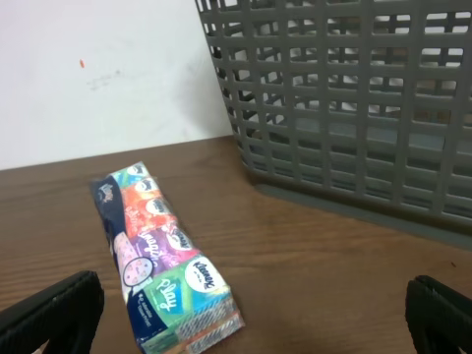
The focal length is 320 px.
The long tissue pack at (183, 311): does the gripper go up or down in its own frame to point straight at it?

For pointing at the long tissue pack at (183, 311), the required vertical shift in the tool frame is down.

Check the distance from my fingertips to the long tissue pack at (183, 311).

Straight-line range from the fingertips to the long tissue pack at (183, 311): 157 millimetres.

